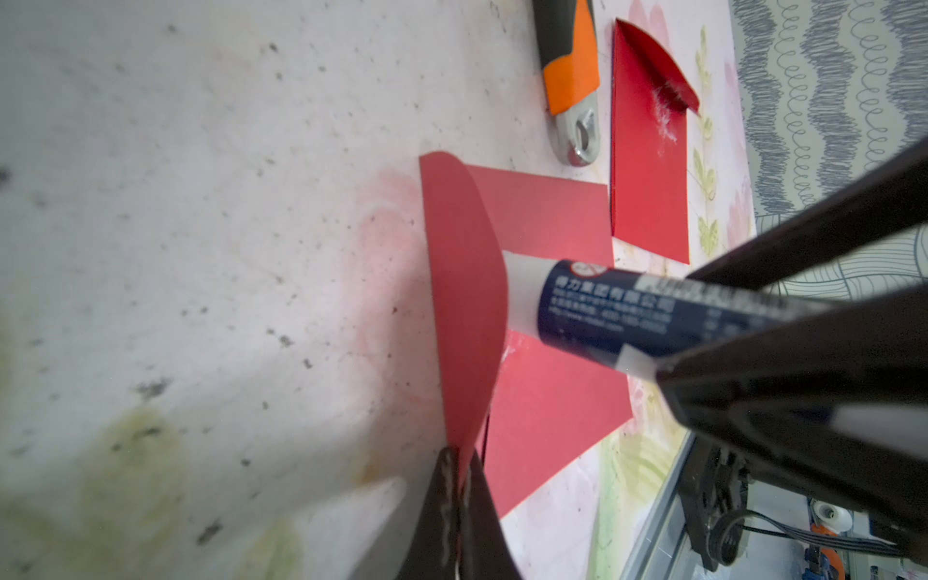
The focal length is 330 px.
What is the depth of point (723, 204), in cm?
30.1
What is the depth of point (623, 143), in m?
0.174
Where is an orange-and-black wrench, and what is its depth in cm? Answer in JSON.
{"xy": [565, 29], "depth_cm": 12.4}
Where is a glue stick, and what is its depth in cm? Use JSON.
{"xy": [616, 317], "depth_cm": 7.9}
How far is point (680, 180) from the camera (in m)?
0.225
